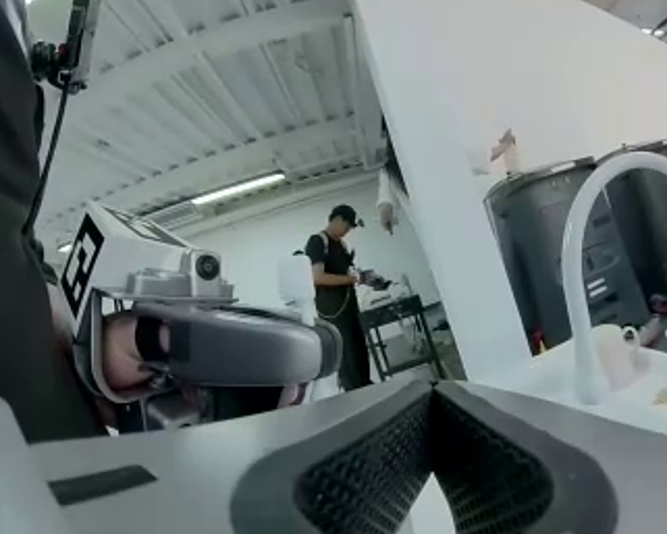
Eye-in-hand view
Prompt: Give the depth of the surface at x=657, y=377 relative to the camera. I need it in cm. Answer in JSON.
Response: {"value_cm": 31.8}

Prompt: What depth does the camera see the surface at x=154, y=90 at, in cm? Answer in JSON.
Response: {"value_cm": 226.1}

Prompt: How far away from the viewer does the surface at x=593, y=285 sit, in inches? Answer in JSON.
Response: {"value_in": 43.3}

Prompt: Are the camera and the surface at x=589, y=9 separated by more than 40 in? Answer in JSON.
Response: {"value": true}

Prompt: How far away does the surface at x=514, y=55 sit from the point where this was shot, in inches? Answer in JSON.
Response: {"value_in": 69.7}

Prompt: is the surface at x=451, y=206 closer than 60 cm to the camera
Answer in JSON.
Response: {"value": false}

